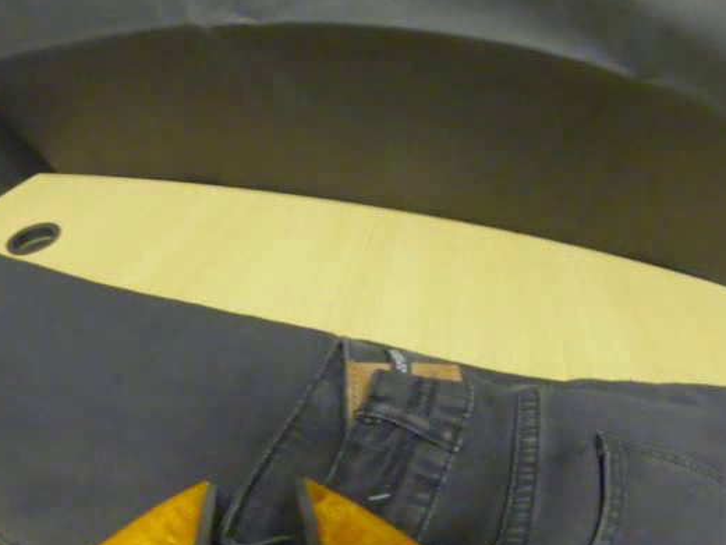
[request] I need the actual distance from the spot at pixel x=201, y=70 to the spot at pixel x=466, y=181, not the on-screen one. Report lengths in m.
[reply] around 0.241 meters
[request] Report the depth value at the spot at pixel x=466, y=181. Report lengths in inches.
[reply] around 14.6 inches
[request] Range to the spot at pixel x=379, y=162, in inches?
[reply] around 14.7 inches
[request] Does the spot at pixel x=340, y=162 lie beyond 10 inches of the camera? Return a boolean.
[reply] true
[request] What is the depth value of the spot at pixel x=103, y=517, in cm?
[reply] around 13.2 centimeters
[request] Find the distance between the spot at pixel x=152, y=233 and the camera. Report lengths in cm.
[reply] around 34.2 centimeters
